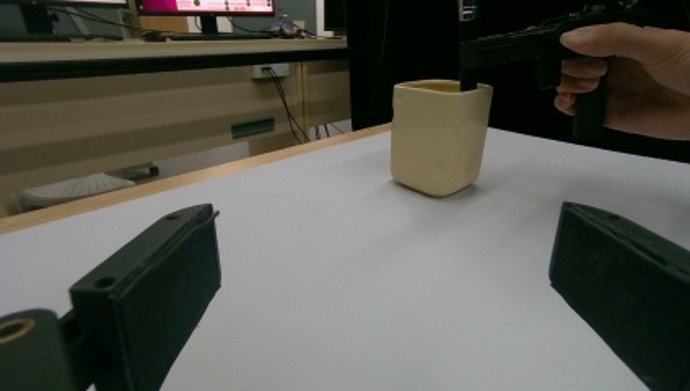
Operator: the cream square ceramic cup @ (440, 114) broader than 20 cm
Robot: No
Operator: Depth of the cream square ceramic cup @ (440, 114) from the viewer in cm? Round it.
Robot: 33 cm
